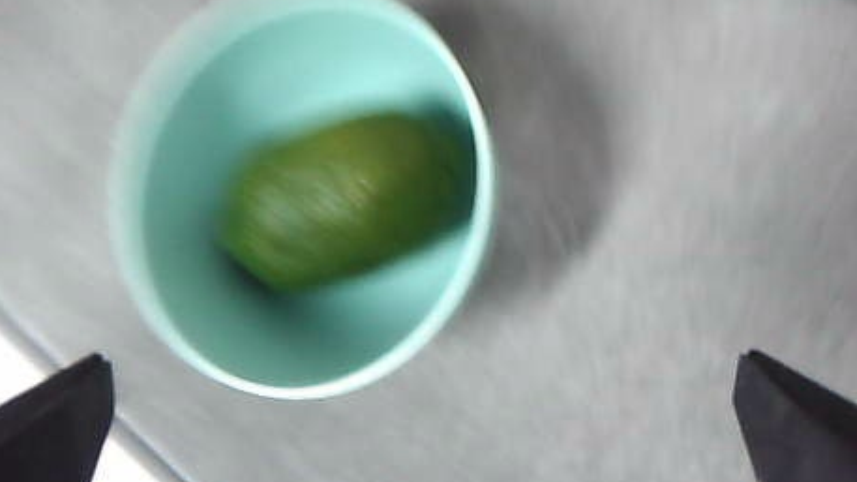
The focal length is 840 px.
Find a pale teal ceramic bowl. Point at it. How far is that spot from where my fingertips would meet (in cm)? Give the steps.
Where the fingertips would meet: pixel (430, 380), depth ~ 12.3 cm
Pale teal ceramic bowl: pixel (285, 57), depth ~ 27.1 cm
Ahead = object depth - fingertip depth = 27.1 - 12.3 = 14.8 cm
Right of the fingertips ~ -4.5 cm
Down from the fingertips ~ -6.8 cm
Distance = sqrt(ahead**2 + right**2 + down**2) = sqrt(14.8**2 + (-4.5)**2 + (-6.8)**2) = 16.9 cm
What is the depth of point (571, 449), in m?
0.260
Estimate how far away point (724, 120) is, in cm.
25.7
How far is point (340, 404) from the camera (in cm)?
29.0
